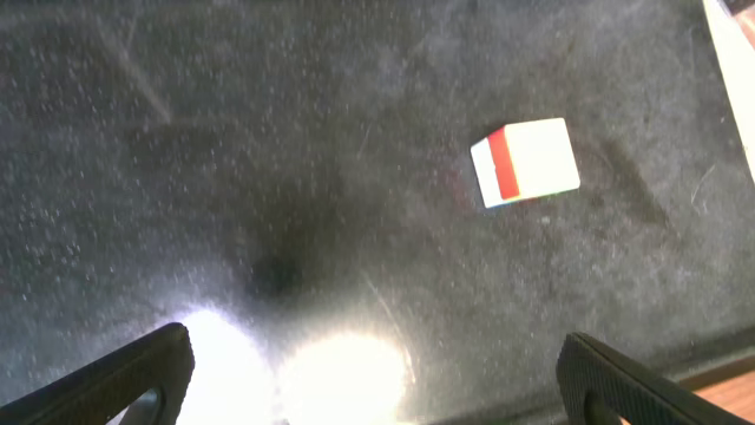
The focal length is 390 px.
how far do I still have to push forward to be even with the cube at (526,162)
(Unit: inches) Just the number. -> 7.3
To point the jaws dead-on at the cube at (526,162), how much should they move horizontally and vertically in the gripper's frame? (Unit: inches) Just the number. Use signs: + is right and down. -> (+4.0, +0.8)
